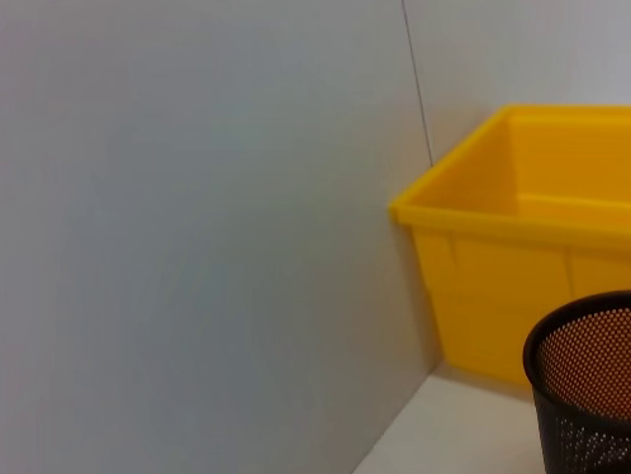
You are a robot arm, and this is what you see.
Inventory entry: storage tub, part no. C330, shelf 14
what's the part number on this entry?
The part number is C330.
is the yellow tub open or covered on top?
Open on top
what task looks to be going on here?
No clear task is visible, just containers sitting on a pale surface by a wall or panel.
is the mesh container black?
Yes, the mesh container is black.
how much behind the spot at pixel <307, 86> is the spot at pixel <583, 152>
5.0in.
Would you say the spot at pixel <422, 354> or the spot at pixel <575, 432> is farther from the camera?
The spot at pixel <422, 354>.
